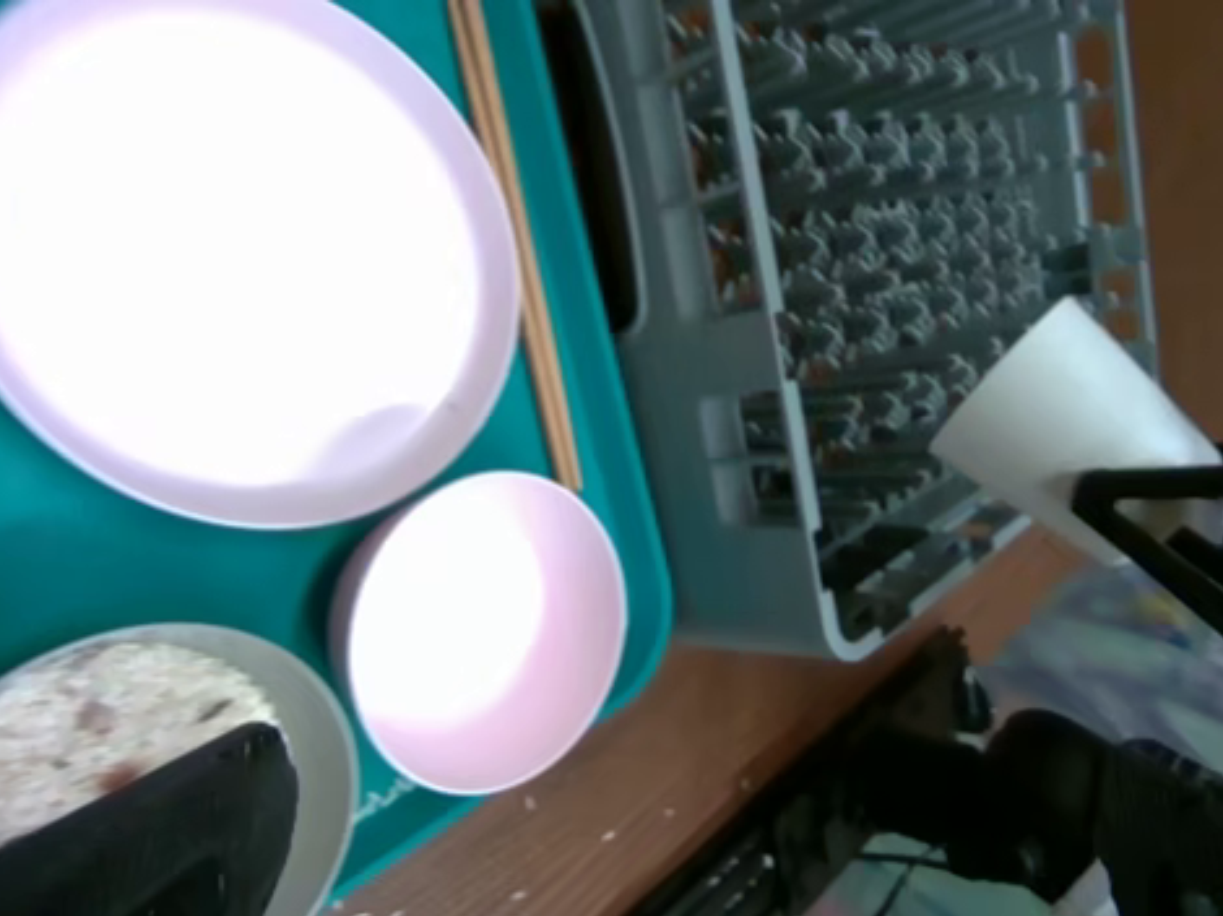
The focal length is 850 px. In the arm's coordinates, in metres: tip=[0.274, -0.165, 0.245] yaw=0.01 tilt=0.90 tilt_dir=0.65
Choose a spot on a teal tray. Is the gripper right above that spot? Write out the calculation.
Teal tray: pixel (53, 563)
Where the gripper would land: (146, 586)
Error right in the picture ≈ -0.024 m
Error up in the picture ≈ 0.008 m
Picture right, in the arm's axes = (cos(yaw), sin(yaw)) = (cos(0.01), sin(0.01)) = (1.000, 0.010)
Picture up, in the arm's axes = (-sin(yaw), cos(yaw)) = (-0.010, 1.000)
Move = error right · picture right + error up · picture up = -0.024 · (1.000, 0.010) + 0.008 · (-0.010, 1.000) = (-0.024, 0.008) m
Target = tip + move = (0.274, -0.165) + (-0.024, 0.008) = (0.250, -0.157) m
Distance to move = √((-0.024)² + 0.008²) = 0.025 m
Lined up (within 0.02 m)? 0.025 ≥ 0.02, so no
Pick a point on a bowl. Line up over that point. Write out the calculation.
Bowl: pixel (480, 607)
Where the gripper would land: (146, 586)
Error right in the picture ≈ 0.121 m
Error up in the picture ≈ -0.016 m
Picture right, in the arm's axes = (cos(yaw), sin(yaw)) = (cos(0.01), sin(0.01)) = (1.000, 0.010)
Picture up, in the arm's axes = (-sin(yaw), cos(yaw)) = (-0.010, 1.000)
Move = error right · picture right + error up · picture up = 0.121 · (1.000, 0.010) + (-0.016) · (-0.010, 1.000) = (0.121, -0.015) m
Target = tip + move = (0.274, -0.165) + (0.121, -0.015) = (0.395, -0.180) m
Distance to move = √(0.121² + (-0.015)²) = 0.122 m
Lined up before the move (within 0.02 m)? 0.122 ≥ 0.02, so no
